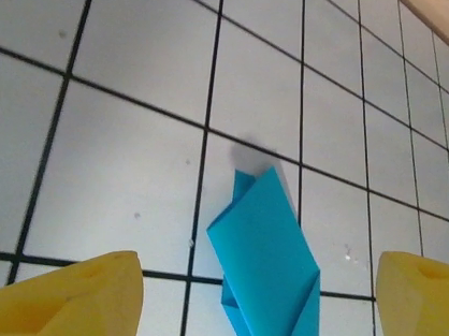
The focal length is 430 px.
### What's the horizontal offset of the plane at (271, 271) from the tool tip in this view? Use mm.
Right by 11mm

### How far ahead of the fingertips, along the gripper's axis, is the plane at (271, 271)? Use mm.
148mm

